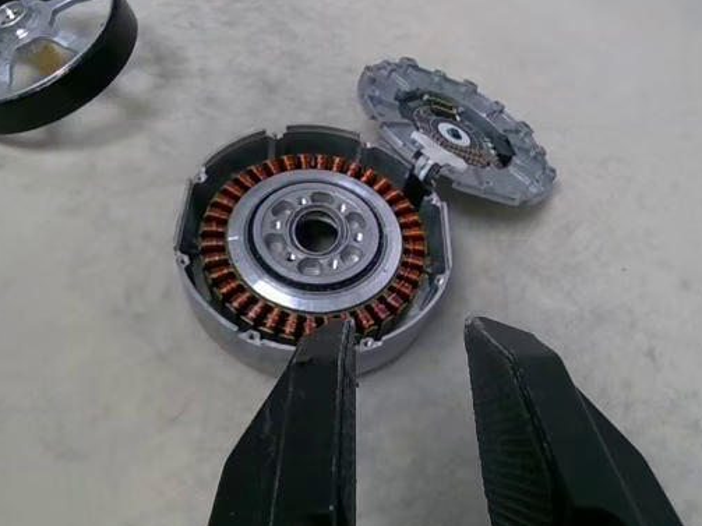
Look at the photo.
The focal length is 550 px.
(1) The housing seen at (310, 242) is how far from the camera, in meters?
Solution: approx. 0.19 meters
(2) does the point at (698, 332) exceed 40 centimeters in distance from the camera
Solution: no
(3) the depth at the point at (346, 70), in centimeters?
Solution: approx. 26 centimeters
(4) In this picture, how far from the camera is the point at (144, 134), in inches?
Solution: approx. 9 inches
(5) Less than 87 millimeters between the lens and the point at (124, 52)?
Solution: no
